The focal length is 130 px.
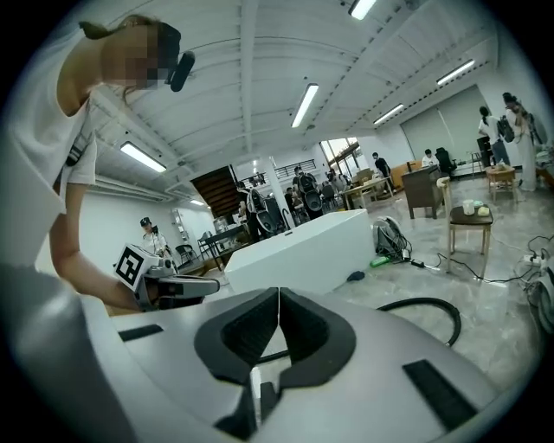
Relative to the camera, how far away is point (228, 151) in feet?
10.501

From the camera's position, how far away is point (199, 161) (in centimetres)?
300.7

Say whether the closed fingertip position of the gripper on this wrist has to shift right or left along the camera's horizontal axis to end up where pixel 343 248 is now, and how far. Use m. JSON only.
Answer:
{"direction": "right", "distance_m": 0.593}

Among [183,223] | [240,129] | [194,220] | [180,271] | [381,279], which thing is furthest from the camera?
[194,220]

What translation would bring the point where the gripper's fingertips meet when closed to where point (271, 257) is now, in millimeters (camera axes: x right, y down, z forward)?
(-52, 209, 860)

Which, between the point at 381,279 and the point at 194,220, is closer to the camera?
the point at 381,279

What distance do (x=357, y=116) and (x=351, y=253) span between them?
4.666m

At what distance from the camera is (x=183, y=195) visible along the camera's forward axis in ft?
12.667

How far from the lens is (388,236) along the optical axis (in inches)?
43.09

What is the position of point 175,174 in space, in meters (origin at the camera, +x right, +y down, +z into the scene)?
(-2.813, -1.319, 2.860)

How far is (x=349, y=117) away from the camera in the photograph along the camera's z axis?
3.155 metres

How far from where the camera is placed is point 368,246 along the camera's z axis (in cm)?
119.0

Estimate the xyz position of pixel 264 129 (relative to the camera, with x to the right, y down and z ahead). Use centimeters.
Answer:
(-33.9, -215.4, 260.8)

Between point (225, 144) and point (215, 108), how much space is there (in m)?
1.227

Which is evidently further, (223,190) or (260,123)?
(223,190)

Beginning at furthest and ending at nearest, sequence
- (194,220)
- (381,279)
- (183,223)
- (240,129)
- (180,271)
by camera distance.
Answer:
(194,220) > (183,223) > (180,271) > (240,129) > (381,279)

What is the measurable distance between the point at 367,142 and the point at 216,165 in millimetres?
5755

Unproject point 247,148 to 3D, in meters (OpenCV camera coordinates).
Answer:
(-0.872, -2.031, 3.208)

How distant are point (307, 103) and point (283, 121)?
99.6cm

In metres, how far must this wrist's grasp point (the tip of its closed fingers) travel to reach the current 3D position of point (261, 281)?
0.957

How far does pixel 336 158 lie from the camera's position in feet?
15.223

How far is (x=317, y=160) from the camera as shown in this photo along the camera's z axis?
15.308 ft

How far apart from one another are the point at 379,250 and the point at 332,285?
0.730 metres

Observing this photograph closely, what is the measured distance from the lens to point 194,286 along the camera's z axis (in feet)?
0.573

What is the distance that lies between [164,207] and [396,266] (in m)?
5.694

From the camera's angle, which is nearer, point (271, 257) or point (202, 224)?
point (271, 257)

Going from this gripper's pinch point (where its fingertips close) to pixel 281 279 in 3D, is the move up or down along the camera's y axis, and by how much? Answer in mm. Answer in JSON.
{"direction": "down", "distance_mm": 405}
